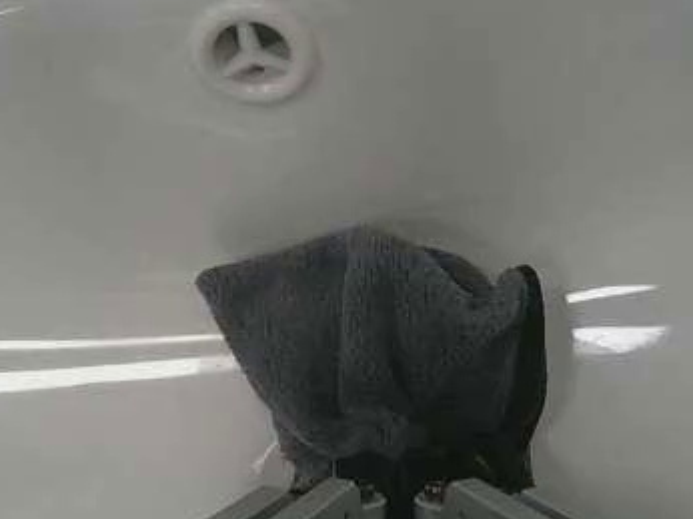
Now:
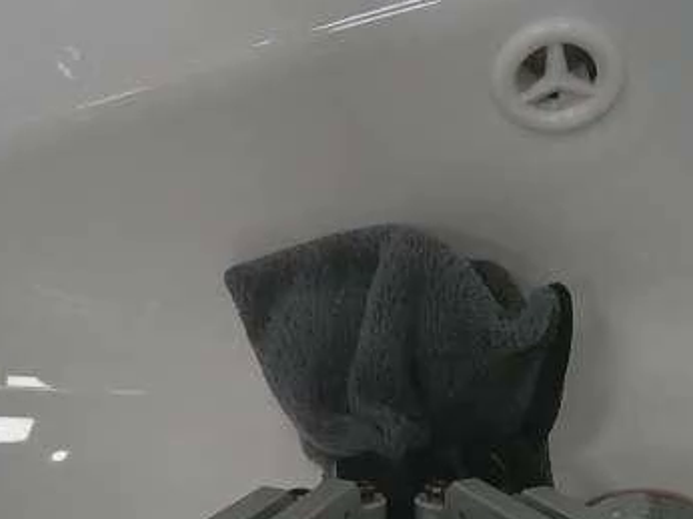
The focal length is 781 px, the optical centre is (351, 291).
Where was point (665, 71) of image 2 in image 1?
[368, 51]
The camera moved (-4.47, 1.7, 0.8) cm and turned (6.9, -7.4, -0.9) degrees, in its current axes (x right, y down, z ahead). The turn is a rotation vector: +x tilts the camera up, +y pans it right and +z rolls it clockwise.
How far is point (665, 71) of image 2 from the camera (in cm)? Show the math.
In image 1: (368, 51)
Lens distortion: small
Corrected for the turn = (368, 51) rotated by (-6.9, 7.4, 0.9) degrees = (471, 150)
Shift in x = 471 − 665 = -194 px
Pixels from centre = 471 − 351 = 120 px
Depth = (focal length × move right − pixels from centre × move ahead) / shift = (781 × (-4.47) − 120 × 0.8) / (-194) = (-3491.07 − 96) / (-194) = -3587.07 / (-194) = 18.5 cm
